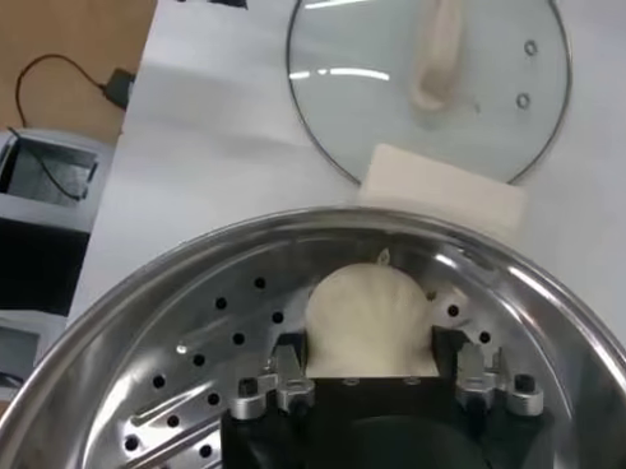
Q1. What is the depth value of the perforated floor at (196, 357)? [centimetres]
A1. That's 25.8 centimetres.

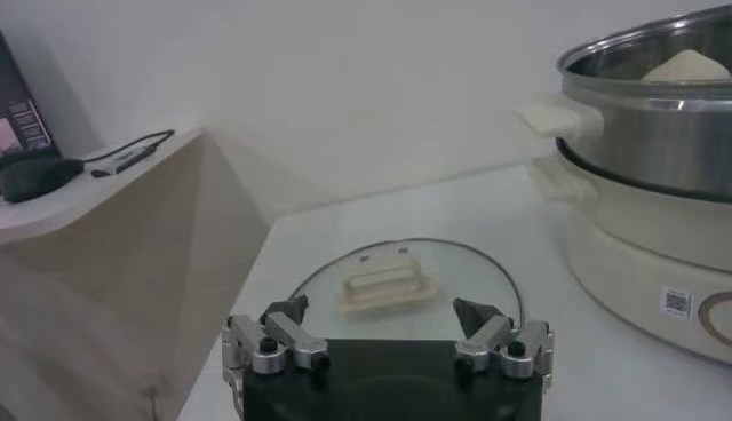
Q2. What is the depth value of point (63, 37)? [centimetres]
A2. That's 60.7 centimetres.

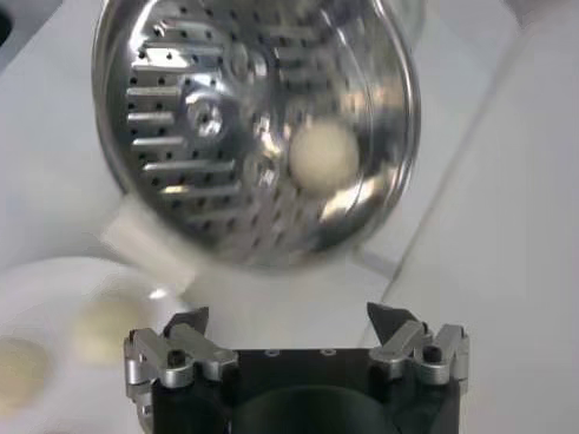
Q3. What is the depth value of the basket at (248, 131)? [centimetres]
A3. That's 39.3 centimetres.

